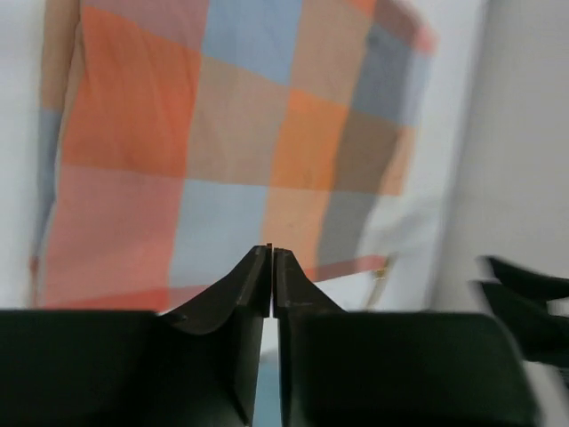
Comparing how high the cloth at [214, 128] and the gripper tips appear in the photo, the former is higher.
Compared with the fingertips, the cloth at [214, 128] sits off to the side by 2.3 in to the left.
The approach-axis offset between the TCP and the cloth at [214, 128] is 6.8 in.
